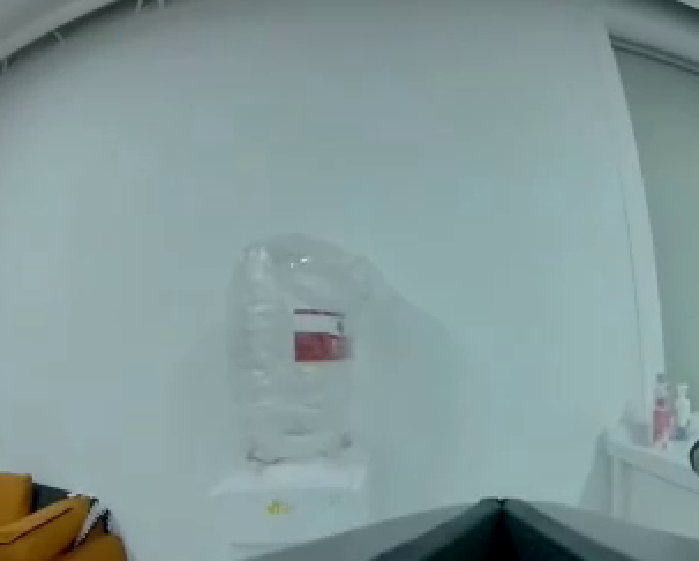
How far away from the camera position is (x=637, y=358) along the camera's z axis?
2.525 ft

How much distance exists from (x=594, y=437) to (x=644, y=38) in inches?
76.96

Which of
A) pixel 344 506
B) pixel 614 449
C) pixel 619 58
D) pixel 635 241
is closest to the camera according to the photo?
pixel 344 506

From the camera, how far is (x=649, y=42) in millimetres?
1175

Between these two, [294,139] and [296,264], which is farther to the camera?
[294,139]

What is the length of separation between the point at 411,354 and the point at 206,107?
3.685 feet

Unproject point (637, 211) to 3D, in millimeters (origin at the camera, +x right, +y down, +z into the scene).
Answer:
(918, -270, 877)

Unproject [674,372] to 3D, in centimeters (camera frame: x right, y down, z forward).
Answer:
(110.5, 31.2, 81.6)

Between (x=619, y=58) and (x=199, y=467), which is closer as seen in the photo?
(x=199, y=467)

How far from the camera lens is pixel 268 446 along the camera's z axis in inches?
27.22

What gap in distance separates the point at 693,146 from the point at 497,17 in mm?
1058

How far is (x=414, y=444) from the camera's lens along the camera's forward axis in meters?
0.858

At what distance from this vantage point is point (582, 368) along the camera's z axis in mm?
804

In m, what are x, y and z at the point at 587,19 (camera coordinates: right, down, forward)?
(0.898, -1.212, 1.116)

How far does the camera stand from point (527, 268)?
0.906 m

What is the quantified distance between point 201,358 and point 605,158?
1429mm

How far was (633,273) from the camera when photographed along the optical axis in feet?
2.736

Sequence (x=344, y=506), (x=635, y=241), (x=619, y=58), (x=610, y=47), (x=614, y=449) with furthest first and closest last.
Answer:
(x=619, y=58), (x=610, y=47), (x=635, y=241), (x=614, y=449), (x=344, y=506)

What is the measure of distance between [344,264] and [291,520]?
20.37 inches

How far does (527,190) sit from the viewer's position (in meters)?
0.963

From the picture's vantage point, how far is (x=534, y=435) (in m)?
0.793

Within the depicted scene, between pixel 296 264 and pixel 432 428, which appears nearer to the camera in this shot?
pixel 296 264

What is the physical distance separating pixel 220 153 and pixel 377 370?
865mm
